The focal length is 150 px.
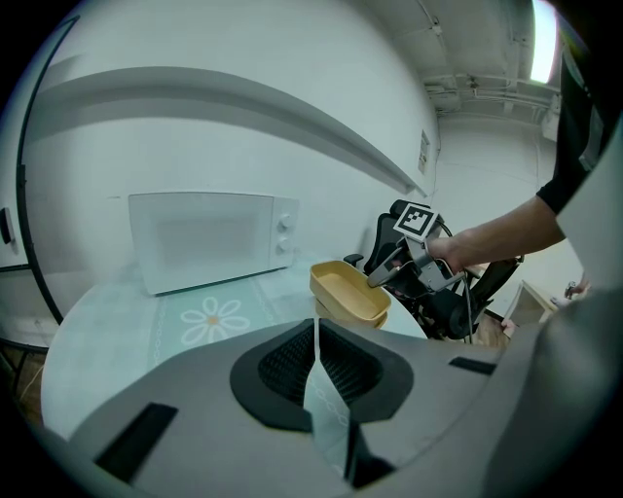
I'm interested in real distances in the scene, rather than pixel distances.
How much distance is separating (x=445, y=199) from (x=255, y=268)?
2.84 meters

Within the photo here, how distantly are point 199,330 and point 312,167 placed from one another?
0.94 metres

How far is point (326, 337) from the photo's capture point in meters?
0.09

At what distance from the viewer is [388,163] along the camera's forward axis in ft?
3.78

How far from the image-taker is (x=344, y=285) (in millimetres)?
342

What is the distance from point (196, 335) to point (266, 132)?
854 mm

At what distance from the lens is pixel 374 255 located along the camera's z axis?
1.26 meters

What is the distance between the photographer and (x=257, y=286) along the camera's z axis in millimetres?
412

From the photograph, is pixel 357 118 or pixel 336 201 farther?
pixel 336 201

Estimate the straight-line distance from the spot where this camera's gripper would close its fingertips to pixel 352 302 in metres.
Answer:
0.22

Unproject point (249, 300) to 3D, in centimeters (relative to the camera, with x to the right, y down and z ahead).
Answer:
(-16.5, 13.6, 35.1)

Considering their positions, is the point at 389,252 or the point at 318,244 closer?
the point at 318,244

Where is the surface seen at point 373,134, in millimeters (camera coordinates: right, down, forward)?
(422, -800, 846)

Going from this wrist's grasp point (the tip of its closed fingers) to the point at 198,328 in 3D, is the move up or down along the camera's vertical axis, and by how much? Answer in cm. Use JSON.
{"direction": "down", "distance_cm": 11.3}

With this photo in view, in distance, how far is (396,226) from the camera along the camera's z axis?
0.837ft

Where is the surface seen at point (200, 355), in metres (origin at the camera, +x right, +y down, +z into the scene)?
(-0.056, 0.053, 0.052)

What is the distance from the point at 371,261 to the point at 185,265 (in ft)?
4.22

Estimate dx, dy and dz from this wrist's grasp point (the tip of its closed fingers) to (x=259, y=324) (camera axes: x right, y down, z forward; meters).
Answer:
(-0.125, 0.114, 0.178)

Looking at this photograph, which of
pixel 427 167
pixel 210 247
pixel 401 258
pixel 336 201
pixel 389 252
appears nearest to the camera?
pixel 401 258

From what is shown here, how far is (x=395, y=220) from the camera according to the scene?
1.17 m

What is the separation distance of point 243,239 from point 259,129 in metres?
0.61

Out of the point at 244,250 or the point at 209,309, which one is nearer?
the point at 209,309

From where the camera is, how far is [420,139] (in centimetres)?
133.2

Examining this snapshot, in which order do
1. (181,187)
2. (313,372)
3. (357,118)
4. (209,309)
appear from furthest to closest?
(357,118) > (181,187) > (209,309) > (313,372)

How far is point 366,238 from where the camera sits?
1473mm

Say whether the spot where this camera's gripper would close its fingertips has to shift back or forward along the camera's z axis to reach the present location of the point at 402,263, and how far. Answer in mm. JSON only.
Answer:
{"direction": "forward", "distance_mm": 140}

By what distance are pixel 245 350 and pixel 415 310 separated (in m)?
1.22
